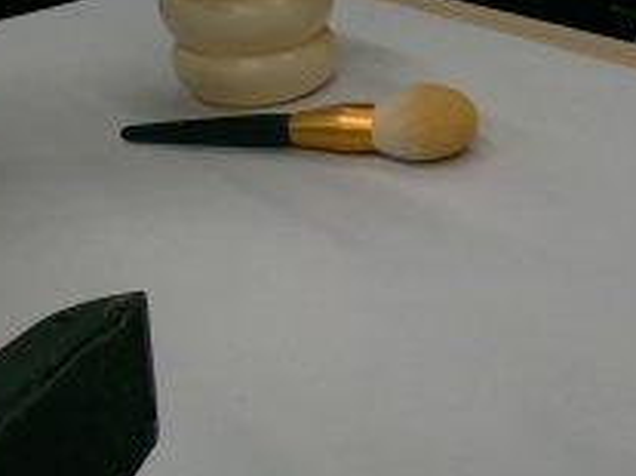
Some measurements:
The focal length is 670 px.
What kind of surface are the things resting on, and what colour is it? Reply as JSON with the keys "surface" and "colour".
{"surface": "flat tabletop", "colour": "white"}

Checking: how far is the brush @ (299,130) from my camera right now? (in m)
0.358 metres

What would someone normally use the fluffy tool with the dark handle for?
It is normally used to apply powder makeup to the face.

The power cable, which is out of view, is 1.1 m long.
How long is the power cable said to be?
1.1 m

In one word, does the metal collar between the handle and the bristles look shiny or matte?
Shiny

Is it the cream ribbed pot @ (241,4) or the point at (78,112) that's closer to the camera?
the cream ribbed pot @ (241,4)

